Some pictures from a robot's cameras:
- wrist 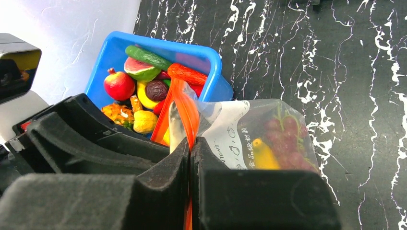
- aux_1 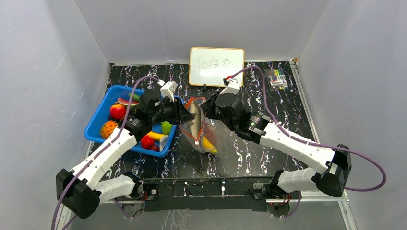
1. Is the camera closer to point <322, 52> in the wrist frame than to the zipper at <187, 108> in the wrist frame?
No.
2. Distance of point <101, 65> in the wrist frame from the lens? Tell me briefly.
54.7 cm from the camera.
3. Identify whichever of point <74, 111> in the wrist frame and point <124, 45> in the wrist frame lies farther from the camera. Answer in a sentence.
Point <124, 45> in the wrist frame sits farther back.
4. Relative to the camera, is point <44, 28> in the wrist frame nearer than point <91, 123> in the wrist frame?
No.
